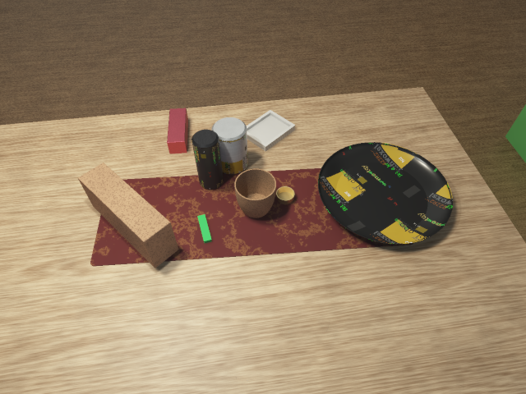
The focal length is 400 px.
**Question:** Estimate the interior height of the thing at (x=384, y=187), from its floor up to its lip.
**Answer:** Approx. 24 millimetres.

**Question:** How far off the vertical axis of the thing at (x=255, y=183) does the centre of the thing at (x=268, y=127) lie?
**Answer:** Approx. 237 millimetres.

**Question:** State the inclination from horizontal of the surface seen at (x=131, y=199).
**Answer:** Approx. 0 deg.

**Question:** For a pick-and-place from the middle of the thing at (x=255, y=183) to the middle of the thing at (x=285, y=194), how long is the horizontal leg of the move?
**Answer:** Approx. 67 millimetres.

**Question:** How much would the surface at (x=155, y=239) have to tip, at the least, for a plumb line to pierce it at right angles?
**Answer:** Approx. 89 deg.

